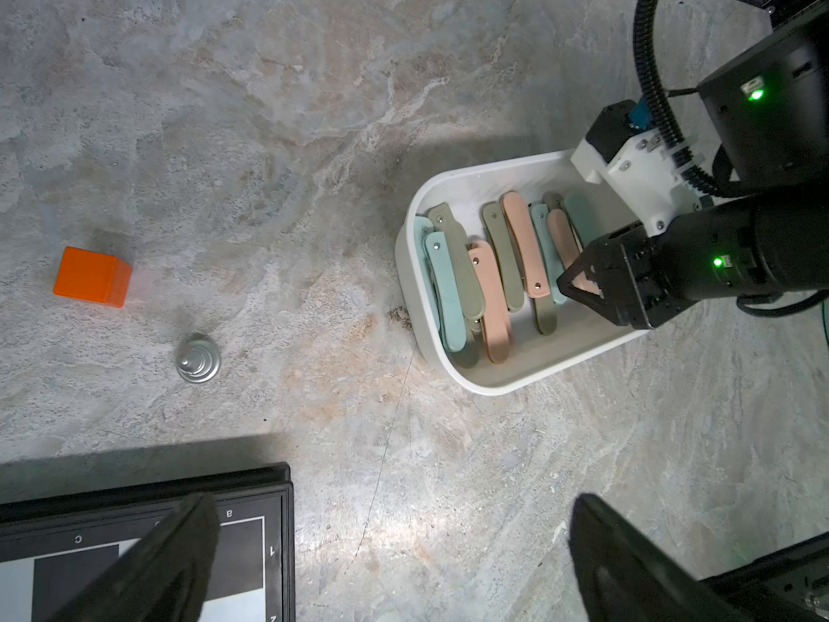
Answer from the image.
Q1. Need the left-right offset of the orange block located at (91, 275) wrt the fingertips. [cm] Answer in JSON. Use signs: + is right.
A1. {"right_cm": -18.6}

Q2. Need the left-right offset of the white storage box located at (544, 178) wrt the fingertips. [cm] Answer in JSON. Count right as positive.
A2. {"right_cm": 14.8}

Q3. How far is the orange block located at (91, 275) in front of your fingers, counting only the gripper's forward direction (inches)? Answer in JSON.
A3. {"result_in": 5.8}

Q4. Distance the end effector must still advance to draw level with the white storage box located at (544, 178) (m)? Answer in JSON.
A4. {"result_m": 0.295}

